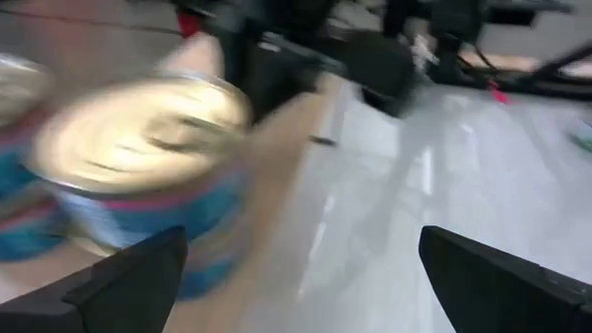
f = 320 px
the tin at column 12, row 229 horizontal offset from tool tip	Left: 150 millimeters
the can at column 1, row 83 depth estimate	162 millimeters
claw tip to the lid at column 141, row 138 distance	82 millimeters
the tin at column 12, row 229 camera depth	169 millimeters
